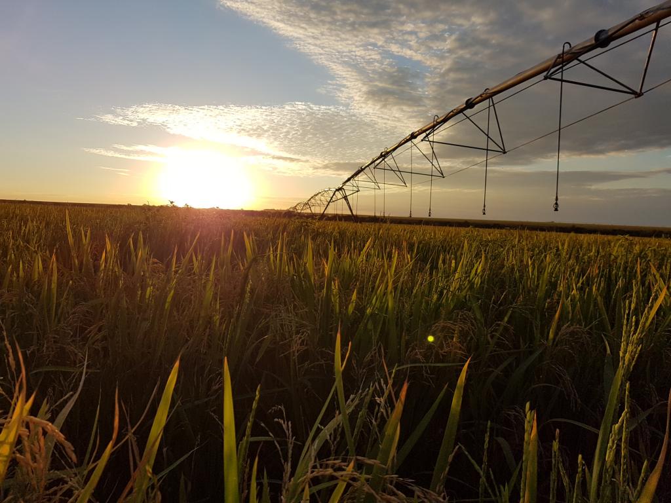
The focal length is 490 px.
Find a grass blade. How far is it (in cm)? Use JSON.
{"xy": [449, 435], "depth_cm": 70.8}
